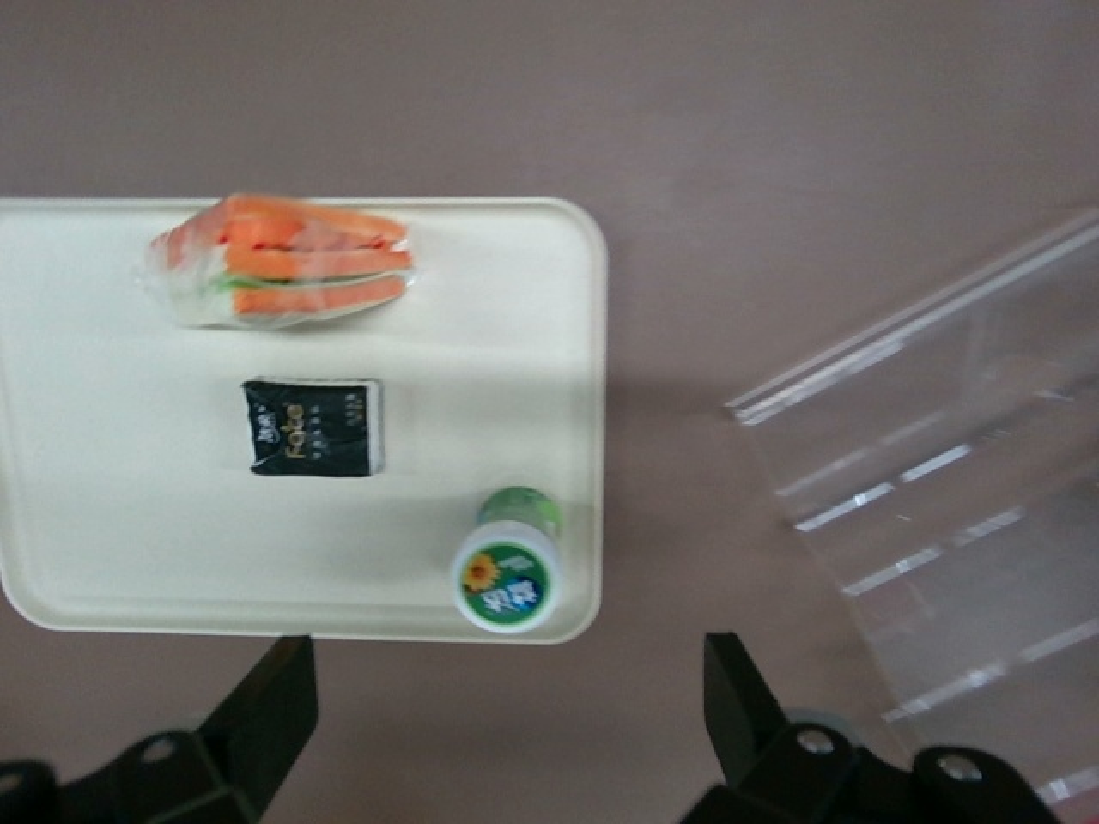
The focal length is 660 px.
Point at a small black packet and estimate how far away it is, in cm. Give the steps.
Position in the image: (313, 428)
Edge pixels: (249, 428), (380, 428)
Size in pixels = 380 - 249 = 131 px
Actual size ~ 7.2 cm
Distance = focal length * actual size / size in pixels = 660 * 7.2 / 131 = 36.3 cm
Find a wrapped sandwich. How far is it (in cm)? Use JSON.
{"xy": [284, 258], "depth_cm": 29.9}
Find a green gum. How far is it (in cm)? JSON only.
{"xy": [510, 572], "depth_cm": 32.5}
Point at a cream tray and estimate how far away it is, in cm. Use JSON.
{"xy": [103, 550], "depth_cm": 42.2}
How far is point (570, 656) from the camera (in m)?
0.427
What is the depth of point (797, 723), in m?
0.102
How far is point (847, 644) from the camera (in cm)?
41.7
